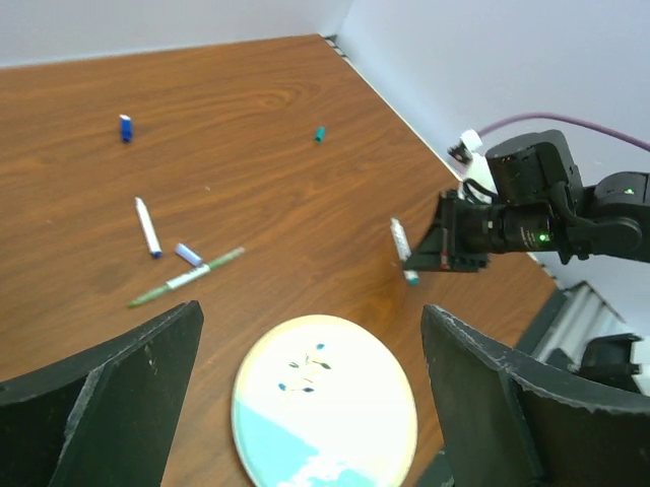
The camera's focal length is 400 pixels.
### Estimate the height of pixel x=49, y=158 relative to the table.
~0.0 cm

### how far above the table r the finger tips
~29.6 cm

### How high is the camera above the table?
~42.5 cm

